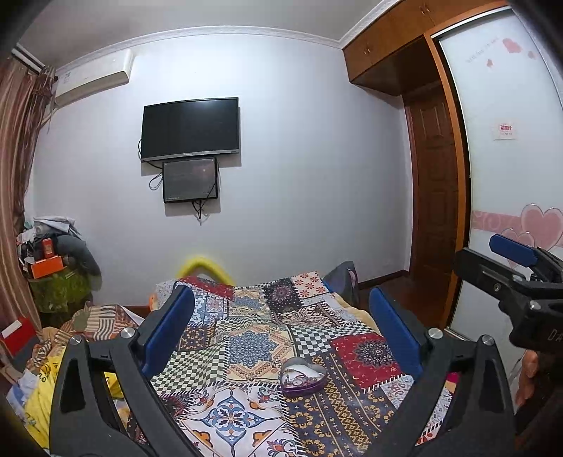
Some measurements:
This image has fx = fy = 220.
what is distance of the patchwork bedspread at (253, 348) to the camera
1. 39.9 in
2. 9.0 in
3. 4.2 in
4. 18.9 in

4.

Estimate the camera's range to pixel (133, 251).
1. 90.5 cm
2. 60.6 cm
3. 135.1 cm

3.

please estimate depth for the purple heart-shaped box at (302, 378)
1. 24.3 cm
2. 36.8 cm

2.

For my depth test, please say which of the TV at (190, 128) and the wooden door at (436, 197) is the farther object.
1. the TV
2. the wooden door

2.

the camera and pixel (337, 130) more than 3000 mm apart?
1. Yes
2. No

2.

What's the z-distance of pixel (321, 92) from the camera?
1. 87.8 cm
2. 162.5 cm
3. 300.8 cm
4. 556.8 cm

2.

